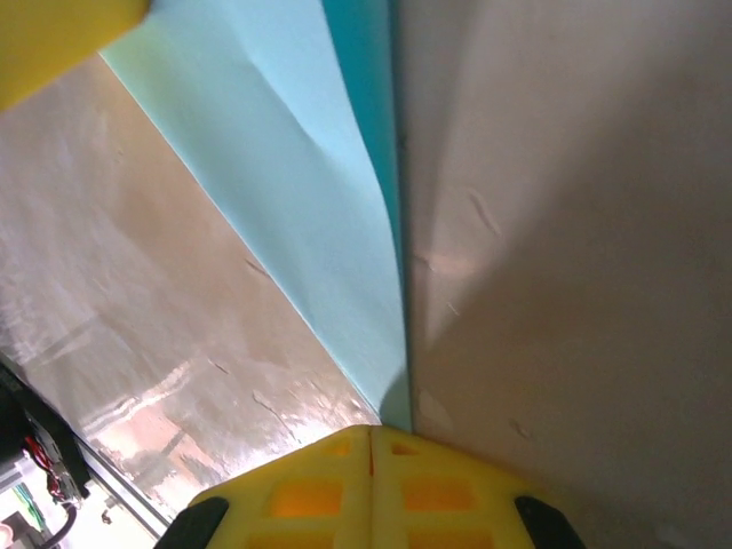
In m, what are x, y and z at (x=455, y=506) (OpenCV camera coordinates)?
(0.014, 0.035, 0.070)

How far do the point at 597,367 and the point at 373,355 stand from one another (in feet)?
0.13

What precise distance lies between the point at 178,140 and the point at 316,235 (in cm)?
4.0

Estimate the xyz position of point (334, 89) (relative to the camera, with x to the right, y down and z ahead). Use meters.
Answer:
(-0.005, -0.028, 0.066)

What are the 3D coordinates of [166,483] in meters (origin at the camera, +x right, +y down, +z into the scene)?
(-0.091, 0.093, 0.204)

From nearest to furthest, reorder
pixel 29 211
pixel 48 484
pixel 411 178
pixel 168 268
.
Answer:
pixel 411 178
pixel 168 268
pixel 29 211
pixel 48 484

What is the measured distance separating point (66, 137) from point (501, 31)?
5.11 inches

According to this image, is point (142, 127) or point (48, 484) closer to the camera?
point (142, 127)

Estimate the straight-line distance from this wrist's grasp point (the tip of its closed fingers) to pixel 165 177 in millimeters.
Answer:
76

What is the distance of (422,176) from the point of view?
6.3 cm

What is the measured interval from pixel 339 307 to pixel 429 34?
47 millimetres

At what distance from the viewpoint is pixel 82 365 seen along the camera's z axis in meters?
0.21

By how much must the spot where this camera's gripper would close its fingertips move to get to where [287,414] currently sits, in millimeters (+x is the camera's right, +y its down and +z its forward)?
(-20, -2, 18)

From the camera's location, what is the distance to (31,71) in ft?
0.22

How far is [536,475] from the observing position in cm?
7.1

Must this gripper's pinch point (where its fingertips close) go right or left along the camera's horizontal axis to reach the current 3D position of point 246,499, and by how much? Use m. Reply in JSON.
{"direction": "left", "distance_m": 0.018}

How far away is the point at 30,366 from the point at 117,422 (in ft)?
0.45

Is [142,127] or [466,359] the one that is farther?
[142,127]

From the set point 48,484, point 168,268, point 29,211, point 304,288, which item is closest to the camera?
point 304,288

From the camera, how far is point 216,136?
0.09 m

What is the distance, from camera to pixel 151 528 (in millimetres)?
265

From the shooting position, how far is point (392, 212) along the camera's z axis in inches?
2.67

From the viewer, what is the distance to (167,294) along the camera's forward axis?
0.13m

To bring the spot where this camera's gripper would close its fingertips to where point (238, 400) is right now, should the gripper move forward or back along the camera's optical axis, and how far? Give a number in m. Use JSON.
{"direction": "forward", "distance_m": 0.032}

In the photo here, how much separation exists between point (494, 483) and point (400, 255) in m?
0.04

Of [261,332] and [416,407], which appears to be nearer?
[416,407]

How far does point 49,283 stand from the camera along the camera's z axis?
197 millimetres
